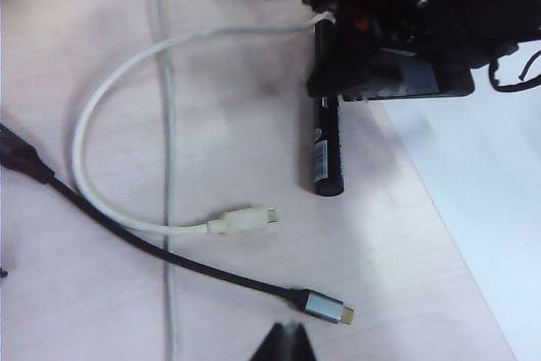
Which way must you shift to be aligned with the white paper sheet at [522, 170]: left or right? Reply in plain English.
For the white paper sheet at [522, 170], it's right.
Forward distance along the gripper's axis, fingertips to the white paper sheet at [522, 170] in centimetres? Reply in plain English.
I'd say 23.0 cm.
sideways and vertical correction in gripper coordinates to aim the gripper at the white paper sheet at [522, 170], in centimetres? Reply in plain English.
Shift 14.4 cm right and 9.7 cm down.
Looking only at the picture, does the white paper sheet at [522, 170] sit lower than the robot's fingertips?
No.
